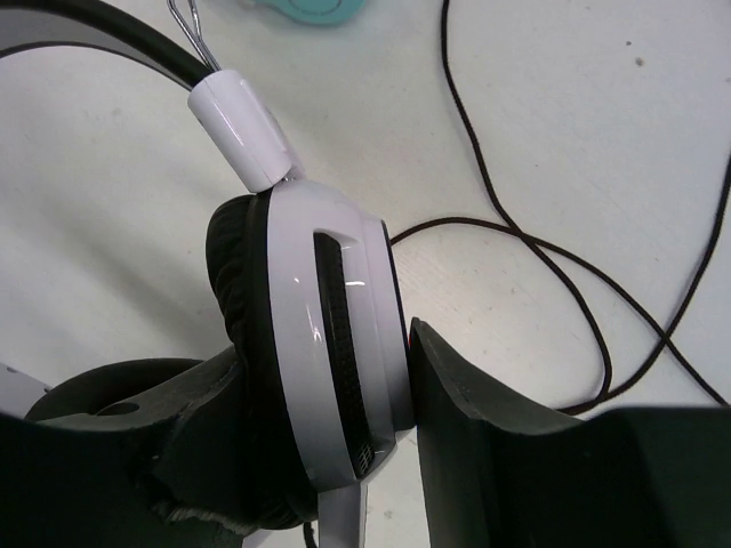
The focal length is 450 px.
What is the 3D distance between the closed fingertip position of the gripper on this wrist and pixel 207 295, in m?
0.182

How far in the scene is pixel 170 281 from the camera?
29.9 centimetres

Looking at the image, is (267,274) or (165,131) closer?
(267,274)

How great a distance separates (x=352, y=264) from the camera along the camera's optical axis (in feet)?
0.390

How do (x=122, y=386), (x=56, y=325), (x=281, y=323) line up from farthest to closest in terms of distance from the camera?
(x=56, y=325)
(x=122, y=386)
(x=281, y=323)

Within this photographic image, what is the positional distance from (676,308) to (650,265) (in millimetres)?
39

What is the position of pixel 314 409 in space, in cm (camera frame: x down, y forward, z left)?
(3.0, 10.3, 1.2)

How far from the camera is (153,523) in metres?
0.062

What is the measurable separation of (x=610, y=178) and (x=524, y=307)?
0.117 m

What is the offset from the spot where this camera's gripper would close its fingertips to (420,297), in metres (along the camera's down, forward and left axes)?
(-0.005, 0.166, -0.045)

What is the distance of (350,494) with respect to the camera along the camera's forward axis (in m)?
0.111

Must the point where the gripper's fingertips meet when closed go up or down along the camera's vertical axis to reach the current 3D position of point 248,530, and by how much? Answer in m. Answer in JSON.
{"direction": "down", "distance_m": 0.043}

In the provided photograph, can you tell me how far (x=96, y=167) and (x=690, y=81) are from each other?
0.435 meters

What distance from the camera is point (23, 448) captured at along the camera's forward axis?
0.128 feet

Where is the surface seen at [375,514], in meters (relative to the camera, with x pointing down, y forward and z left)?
(0.163, 0.309, -0.006)

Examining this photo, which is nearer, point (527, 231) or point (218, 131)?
point (218, 131)

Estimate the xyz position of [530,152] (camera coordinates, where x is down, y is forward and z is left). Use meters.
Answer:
(-0.093, 0.324, -0.120)

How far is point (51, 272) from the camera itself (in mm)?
292

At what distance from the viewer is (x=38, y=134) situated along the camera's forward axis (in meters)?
0.292

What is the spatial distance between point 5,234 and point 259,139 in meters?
0.269

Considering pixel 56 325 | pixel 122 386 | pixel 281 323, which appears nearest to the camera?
pixel 281 323

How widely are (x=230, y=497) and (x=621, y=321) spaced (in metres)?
0.324

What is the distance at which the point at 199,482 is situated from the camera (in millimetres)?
72

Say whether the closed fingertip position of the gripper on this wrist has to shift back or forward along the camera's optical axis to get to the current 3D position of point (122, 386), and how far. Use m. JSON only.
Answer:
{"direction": "forward", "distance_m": 0.026}

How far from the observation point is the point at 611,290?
32.9cm

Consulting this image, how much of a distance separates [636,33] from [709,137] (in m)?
0.097
